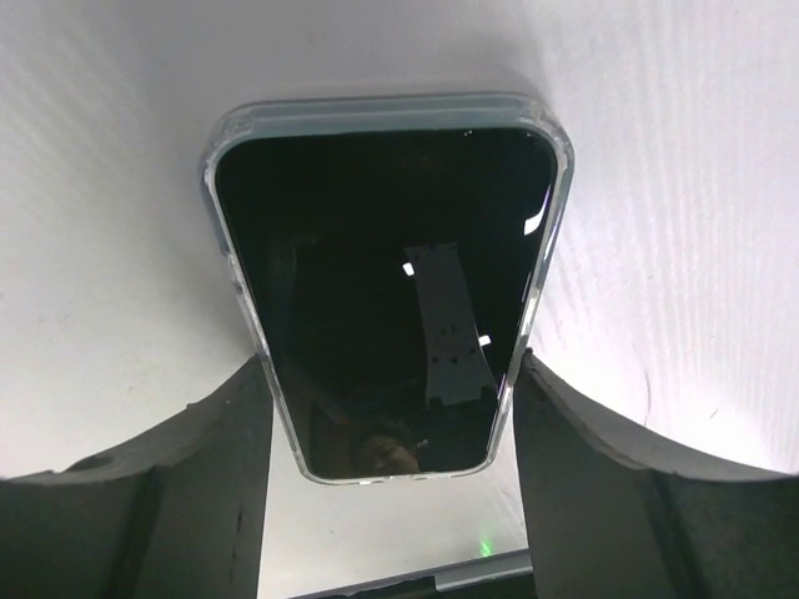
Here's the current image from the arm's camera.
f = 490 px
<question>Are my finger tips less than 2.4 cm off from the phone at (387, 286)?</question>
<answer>No.</answer>
